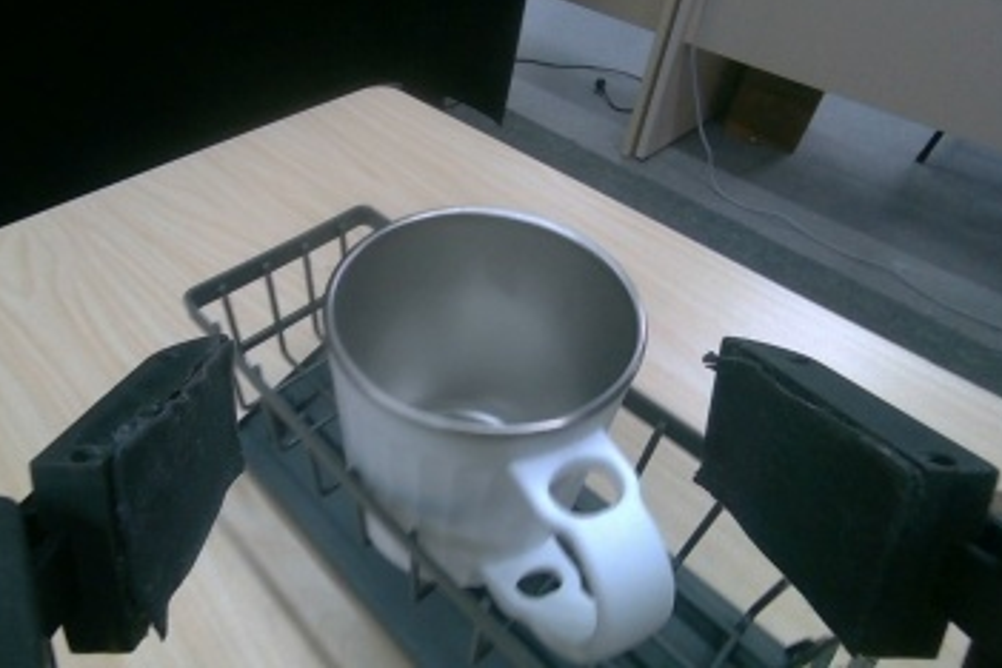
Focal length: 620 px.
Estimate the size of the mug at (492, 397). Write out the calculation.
Physical size ≈ 12.5 cm
Endpoints: (472, 209), (517, 618)
Size in the image = √((517 − 472)² + (618 − 209)²) = 411 px
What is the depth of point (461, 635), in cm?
23.3
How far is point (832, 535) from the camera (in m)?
0.070
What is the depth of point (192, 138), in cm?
106.6
